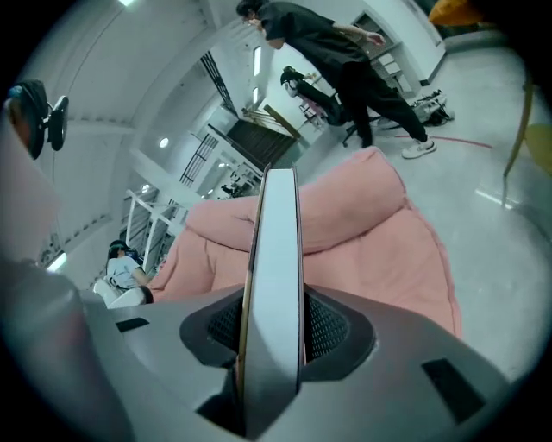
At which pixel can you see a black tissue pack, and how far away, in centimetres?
This photo doesn't show any black tissue pack.
Locate any seat with one point.
column 379, row 242
